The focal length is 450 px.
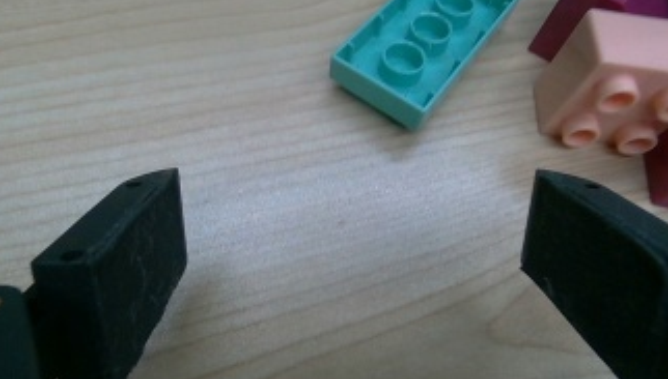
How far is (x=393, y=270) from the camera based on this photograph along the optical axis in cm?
11.5

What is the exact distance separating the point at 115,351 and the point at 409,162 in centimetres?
9.0

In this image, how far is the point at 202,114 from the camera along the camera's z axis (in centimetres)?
13.0

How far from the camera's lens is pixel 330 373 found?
0.103 meters

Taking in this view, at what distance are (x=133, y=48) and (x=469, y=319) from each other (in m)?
0.127

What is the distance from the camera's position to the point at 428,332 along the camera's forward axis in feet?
0.358

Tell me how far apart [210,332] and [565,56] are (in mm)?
120

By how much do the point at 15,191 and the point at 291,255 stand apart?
0.244 ft

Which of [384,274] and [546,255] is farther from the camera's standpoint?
[384,274]

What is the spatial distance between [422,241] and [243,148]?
0.055 meters

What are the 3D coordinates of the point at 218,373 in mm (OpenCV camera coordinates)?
(-26, 41, 100)

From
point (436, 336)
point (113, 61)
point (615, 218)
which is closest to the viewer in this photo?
point (615, 218)

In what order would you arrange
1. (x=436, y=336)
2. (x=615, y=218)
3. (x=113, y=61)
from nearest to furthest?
(x=615, y=218)
(x=436, y=336)
(x=113, y=61)

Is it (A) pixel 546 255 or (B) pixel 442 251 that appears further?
(B) pixel 442 251

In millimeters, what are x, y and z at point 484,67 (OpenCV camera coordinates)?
(50, -41, 150)

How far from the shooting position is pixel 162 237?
8.2 centimetres

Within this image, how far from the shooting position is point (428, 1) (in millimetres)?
153

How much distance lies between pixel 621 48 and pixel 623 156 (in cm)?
3.9

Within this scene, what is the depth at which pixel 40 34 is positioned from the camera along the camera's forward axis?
13.7 centimetres

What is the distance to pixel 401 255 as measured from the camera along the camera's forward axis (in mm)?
117

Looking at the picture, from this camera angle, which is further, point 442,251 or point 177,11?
point 177,11

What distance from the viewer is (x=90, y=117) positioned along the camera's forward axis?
0.126 meters

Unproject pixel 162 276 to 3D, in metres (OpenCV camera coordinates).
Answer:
(-0.032, 0.016, 0.083)
